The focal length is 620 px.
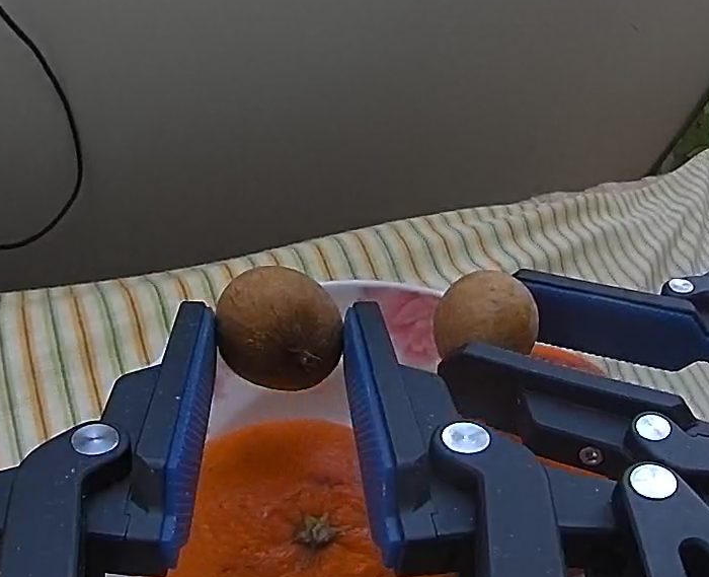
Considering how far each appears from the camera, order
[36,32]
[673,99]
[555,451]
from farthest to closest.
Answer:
1. [673,99]
2. [36,32]
3. [555,451]

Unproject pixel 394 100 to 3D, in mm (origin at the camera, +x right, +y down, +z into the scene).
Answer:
(31, -137, 445)

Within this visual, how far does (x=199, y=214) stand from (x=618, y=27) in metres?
0.406

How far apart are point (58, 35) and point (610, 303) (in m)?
0.286

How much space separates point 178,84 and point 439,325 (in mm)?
272

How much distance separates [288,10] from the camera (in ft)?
1.089

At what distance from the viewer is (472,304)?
0.448 feet

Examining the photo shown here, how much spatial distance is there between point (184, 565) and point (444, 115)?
431 mm

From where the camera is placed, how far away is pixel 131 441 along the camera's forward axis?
0.274 feet

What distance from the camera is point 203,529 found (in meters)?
0.122

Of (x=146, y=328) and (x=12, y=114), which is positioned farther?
(x=12, y=114)

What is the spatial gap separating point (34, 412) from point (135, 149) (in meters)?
0.245

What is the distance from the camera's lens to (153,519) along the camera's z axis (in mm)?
74

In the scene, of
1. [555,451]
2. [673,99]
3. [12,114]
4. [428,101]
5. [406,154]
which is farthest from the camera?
[673,99]

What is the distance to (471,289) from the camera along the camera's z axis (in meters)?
0.138

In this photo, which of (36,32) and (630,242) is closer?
(36,32)

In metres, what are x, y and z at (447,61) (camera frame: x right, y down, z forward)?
(0.071, -0.164, 0.433)

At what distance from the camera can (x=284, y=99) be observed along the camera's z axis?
39.4 cm

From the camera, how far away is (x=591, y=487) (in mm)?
82

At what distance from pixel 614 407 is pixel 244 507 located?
7.6cm

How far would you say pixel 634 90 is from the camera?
61.0 cm

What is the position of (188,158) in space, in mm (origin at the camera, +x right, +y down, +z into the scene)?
(-112, -86, 404)

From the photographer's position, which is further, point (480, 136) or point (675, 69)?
point (675, 69)
